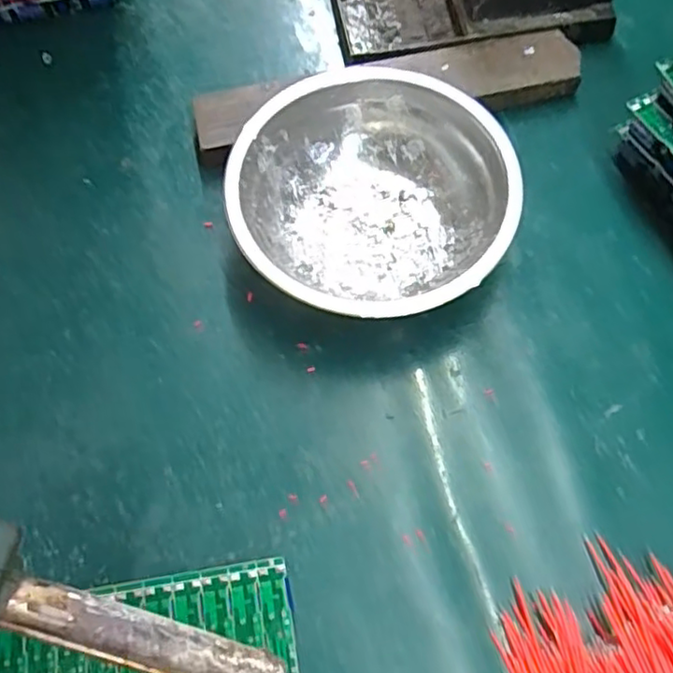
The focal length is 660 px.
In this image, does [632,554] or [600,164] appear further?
[600,164]

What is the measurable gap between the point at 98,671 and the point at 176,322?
146 millimetres

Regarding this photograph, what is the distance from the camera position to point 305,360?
30.2 cm

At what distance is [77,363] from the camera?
0.302m

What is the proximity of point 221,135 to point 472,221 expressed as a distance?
0.131 m

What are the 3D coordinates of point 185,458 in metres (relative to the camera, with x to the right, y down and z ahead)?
(-0.065, 0.052, 0.284)

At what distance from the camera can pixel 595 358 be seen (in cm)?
30.0

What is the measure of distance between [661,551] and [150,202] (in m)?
0.280

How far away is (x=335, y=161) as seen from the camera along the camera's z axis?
33.6cm

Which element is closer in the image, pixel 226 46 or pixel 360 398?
pixel 360 398

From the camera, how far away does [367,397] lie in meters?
0.295

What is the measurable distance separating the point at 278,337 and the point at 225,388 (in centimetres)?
3.3

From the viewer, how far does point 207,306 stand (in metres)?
0.312

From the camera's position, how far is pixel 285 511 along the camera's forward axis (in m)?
0.274

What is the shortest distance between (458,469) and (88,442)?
16.0cm

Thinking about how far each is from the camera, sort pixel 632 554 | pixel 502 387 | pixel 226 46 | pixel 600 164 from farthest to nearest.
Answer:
pixel 226 46 > pixel 600 164 > pixel 502 387 > pixel 632 554

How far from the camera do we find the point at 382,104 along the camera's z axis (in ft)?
1.060

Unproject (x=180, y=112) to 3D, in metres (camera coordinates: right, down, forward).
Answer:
(-0.083, -0.119, 0.351)

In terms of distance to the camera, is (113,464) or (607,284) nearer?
(113,464)

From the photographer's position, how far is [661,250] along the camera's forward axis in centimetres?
31.8

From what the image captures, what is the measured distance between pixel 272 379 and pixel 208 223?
0.292 ft

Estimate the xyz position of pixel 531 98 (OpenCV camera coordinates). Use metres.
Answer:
(0.103, -0.125, 0.348)

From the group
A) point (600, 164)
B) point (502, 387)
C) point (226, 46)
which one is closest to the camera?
point (502, 387)
